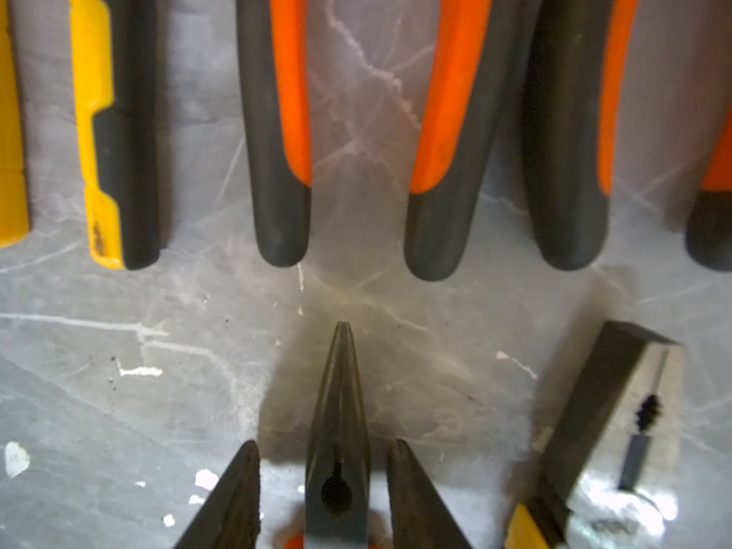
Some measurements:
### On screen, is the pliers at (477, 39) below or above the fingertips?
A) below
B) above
B

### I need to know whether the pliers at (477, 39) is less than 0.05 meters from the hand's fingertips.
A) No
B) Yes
A

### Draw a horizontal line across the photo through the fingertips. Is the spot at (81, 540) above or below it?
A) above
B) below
B

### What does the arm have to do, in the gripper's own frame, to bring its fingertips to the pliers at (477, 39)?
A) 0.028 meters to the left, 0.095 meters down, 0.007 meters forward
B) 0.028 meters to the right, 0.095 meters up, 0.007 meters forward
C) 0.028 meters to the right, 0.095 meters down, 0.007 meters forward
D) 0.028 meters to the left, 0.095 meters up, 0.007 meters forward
B

